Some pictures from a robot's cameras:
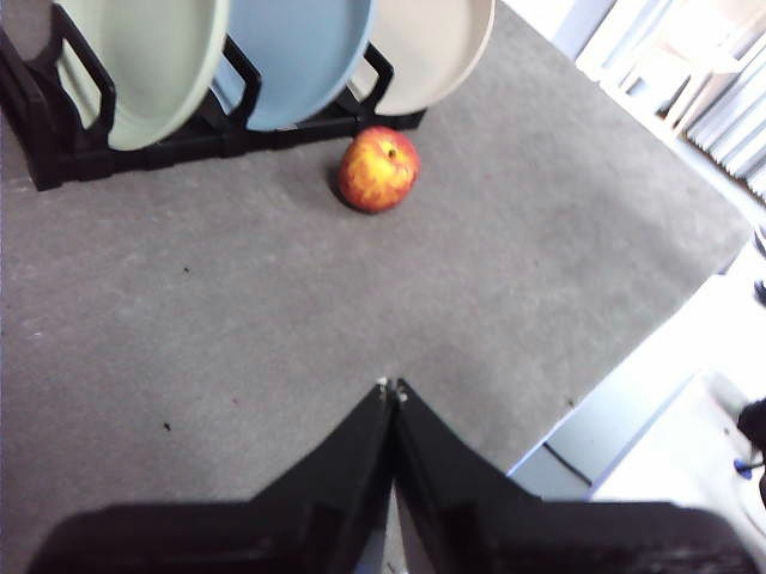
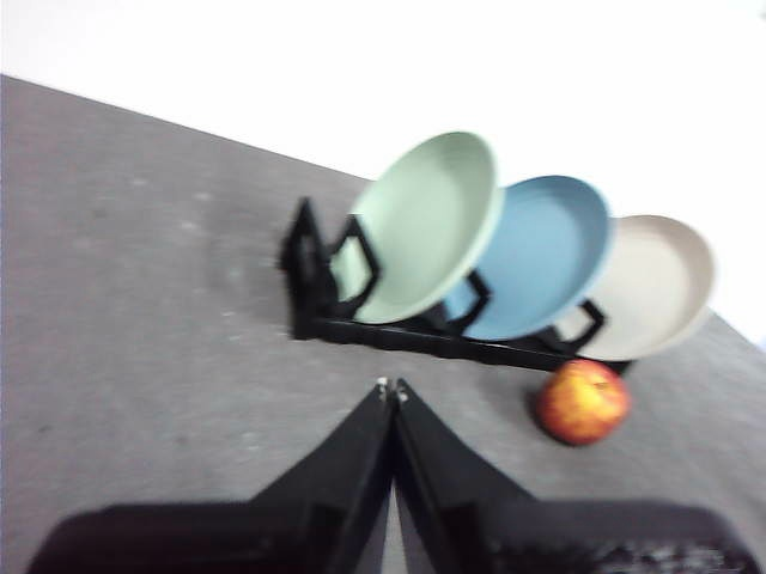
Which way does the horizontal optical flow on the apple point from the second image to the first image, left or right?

Left

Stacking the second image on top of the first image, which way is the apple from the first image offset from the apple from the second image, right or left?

Left

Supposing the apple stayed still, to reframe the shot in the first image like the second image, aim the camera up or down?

Up

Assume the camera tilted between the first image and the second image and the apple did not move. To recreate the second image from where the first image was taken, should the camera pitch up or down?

Up

